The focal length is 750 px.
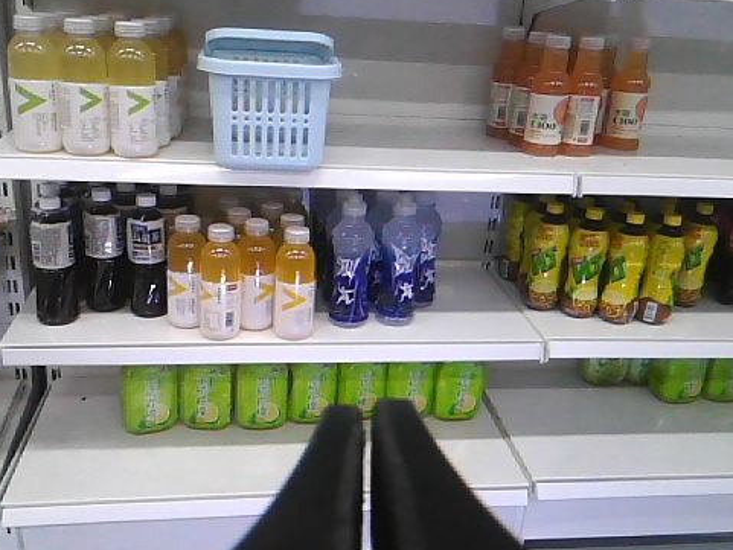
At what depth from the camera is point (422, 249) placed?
1.36 m

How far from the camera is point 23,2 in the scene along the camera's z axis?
1.28m

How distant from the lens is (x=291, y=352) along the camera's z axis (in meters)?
1.23

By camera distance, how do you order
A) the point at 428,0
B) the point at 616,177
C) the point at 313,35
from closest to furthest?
the point at 313,35 < the point at 616,177 < the point at 428,0

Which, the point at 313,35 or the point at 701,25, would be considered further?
the point at 701,25

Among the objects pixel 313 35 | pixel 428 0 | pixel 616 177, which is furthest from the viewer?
pixel 428 0

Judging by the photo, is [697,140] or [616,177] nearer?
[616,177]

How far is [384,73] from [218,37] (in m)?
0.50

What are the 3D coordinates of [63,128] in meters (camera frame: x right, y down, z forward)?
(-0.428, -0.206, 1.060)

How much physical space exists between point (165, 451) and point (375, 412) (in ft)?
4.36

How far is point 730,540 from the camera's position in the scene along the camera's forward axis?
1.48 metres

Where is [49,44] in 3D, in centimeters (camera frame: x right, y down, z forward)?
(-43.2, -31.4, 102.4)

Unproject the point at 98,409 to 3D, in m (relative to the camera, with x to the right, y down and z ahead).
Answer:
(-0.516, 0.259, 1.453)

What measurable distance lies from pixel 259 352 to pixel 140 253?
257mm

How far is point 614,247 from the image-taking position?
1.35m

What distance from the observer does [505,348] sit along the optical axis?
1300 millimetres

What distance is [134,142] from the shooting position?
1069 mm

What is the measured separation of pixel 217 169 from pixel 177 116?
185 mm

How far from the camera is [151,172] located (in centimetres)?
108.2

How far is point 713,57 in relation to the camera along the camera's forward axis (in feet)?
4.99

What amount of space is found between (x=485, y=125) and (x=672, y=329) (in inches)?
20.53

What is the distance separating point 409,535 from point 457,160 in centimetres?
117.9

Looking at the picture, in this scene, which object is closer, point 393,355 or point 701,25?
point 393,355
